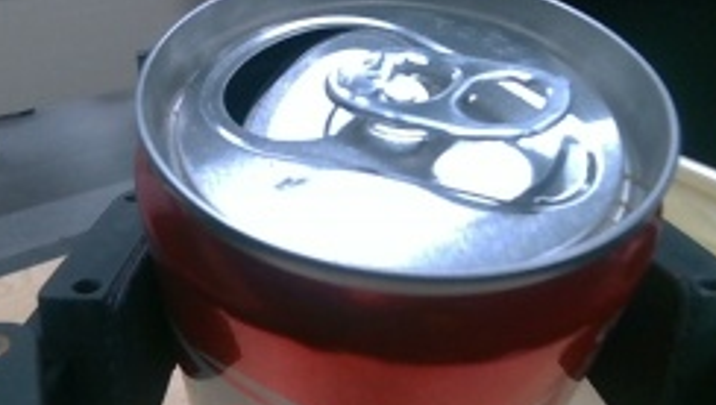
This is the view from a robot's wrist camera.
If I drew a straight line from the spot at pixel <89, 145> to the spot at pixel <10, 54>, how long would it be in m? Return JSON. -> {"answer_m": 0.67}
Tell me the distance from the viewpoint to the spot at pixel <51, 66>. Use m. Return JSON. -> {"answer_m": 1.43}
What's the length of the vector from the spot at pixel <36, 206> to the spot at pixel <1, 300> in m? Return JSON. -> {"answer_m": 1.37}
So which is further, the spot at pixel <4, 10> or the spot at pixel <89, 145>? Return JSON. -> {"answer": "spot at pixel <89, 145>"}
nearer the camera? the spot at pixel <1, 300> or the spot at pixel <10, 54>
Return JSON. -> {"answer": "spot at pixel <1, 300>"}
